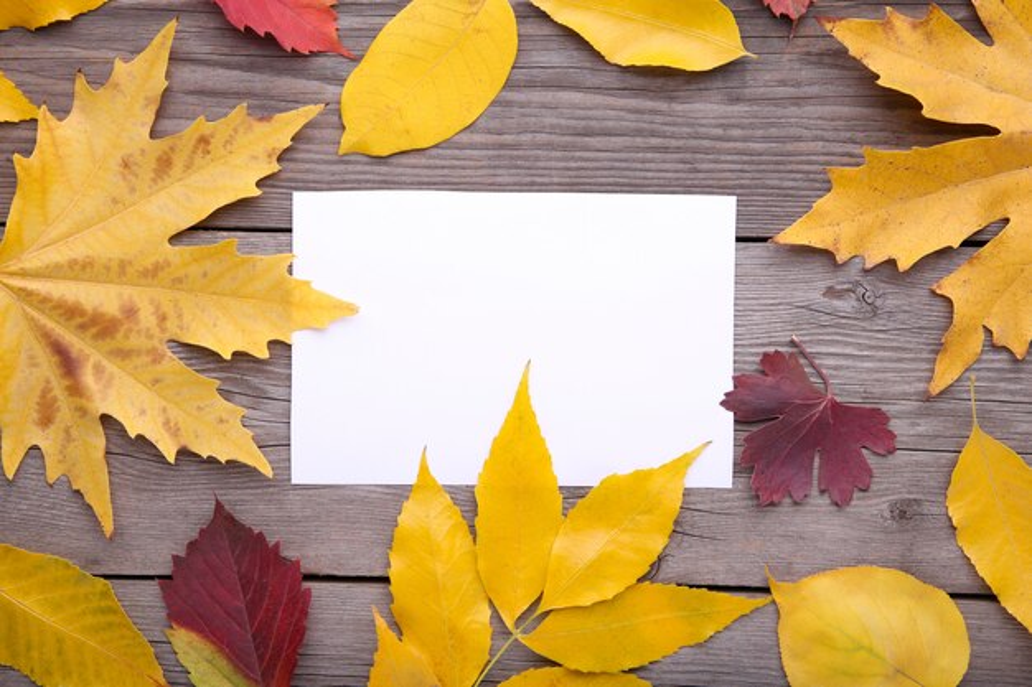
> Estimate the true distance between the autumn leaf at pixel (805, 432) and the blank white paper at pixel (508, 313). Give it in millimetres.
roughly 151 mm
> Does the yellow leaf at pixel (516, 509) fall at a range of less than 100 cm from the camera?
yes
